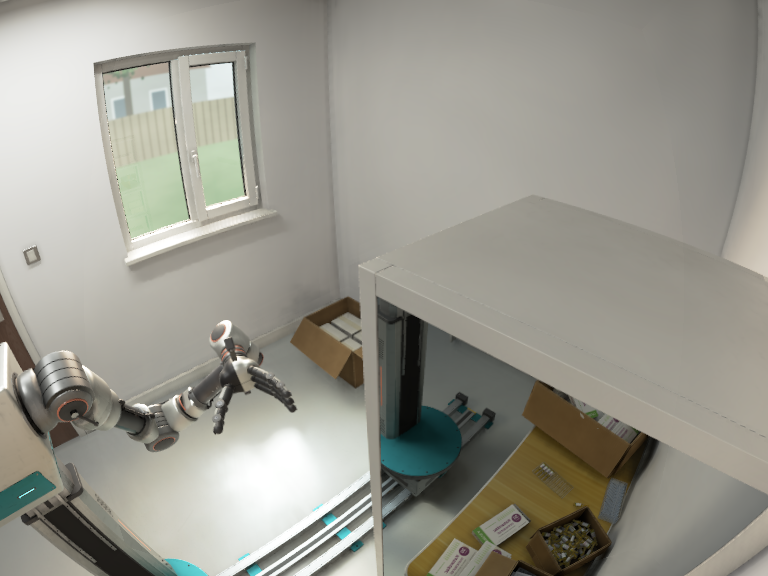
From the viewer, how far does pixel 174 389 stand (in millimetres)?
2239

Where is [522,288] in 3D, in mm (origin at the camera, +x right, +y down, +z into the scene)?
(133, 0, 350)

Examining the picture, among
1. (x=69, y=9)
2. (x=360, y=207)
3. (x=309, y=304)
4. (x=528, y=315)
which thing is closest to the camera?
(x=528, y=315)

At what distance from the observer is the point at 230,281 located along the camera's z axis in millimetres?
2328

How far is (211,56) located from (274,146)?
70.0 cm

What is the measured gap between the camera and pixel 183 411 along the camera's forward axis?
830mm

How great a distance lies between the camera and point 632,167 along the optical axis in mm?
1231

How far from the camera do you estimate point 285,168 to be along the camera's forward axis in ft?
7.622

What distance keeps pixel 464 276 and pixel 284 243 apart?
2.310 metres

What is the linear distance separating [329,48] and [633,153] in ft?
6.369

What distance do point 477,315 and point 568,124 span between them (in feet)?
4.711

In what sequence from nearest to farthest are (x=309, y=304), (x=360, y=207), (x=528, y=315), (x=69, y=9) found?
(x=528, y=315) < (x=69, y=9) < (x=360, y=207) < (x=309, y=304)

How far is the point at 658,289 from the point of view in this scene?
34.6 cm

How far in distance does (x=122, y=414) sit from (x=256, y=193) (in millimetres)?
1890

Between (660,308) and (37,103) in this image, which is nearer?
(660,308)

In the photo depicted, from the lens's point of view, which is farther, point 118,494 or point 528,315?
point 118,494

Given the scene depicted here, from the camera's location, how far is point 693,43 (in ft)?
2.771

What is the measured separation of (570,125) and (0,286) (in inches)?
110.31

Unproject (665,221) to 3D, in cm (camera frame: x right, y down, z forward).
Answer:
(110.6, -26.1, 120.3)

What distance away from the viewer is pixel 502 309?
0.319 m

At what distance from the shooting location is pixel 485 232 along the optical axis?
0.476 m

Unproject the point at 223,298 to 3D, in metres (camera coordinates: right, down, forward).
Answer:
(-1.041, 0.068, 2.331)

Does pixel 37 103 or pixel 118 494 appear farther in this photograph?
pixel 118 494
